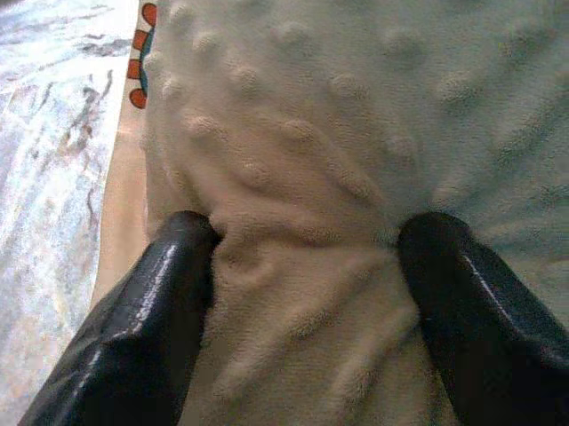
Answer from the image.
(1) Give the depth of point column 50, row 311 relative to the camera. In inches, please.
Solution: About 20.3 in.
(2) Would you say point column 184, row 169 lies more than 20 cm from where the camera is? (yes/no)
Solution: No.
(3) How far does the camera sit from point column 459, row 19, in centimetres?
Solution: About 8.2 cm.
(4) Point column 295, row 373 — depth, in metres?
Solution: About 0.078 m.
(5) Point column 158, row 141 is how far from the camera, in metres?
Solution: About 0.101 m.
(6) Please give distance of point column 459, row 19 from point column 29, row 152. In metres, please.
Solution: About 0.853 m.
